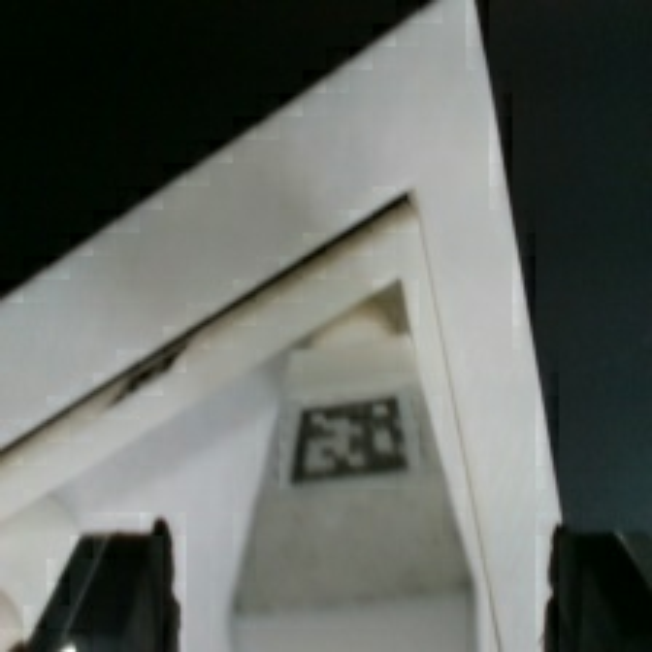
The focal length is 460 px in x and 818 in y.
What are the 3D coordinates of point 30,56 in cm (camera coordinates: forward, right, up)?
(13.9, -9.1, 4.5)

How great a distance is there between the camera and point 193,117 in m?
0.139

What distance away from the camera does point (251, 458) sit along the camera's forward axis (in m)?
0.151

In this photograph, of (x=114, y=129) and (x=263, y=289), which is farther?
(x=114, y=129)

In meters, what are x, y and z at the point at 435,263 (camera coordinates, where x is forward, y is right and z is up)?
(0.113, 0.026, 0.008)

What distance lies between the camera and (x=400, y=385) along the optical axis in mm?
96

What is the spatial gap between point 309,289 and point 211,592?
0.260ft

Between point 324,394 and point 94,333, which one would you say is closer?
point 324,394

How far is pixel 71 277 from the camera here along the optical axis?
0.118m

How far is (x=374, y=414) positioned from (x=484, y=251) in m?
0.042

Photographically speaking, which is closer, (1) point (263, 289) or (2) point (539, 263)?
(1) point (263, 289)

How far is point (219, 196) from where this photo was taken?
0.372 feet

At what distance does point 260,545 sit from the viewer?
0.214 feet

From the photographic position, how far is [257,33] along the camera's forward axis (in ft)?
0.443

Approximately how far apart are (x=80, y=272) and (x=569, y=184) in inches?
5.36

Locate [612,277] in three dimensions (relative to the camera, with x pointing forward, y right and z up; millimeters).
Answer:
(139, 85, 7)

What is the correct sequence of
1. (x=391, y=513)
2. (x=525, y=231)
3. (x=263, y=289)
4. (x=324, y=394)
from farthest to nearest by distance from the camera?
(x=525, y=231)
(x=263, y=289)
(x=324, y=394)
(x=391, y=513)

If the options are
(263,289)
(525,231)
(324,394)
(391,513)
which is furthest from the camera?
(525,231)

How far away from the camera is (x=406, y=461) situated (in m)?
0.076

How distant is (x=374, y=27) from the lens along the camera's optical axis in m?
0.133

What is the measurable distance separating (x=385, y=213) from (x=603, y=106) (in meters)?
0.071

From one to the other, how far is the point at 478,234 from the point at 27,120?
134 millimetres

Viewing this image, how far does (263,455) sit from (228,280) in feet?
0.150
